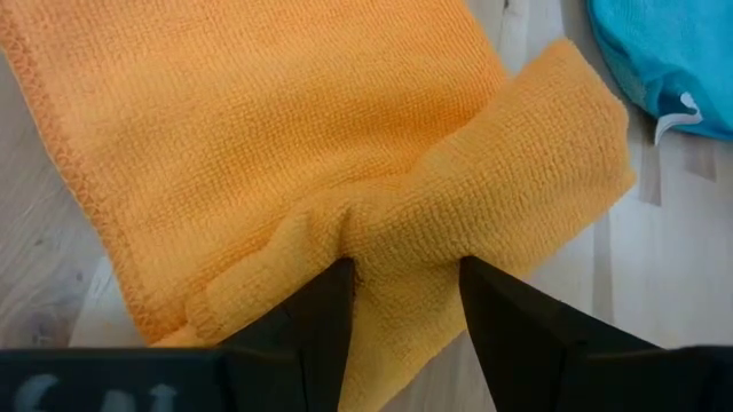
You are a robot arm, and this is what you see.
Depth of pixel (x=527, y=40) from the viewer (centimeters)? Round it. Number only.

17

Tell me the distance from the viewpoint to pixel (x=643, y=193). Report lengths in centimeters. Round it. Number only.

18

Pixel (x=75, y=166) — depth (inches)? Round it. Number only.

4

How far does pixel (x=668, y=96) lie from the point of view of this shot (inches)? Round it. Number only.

7

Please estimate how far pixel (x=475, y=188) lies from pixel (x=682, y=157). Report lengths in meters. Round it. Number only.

0.16

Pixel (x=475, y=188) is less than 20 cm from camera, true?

Yes.

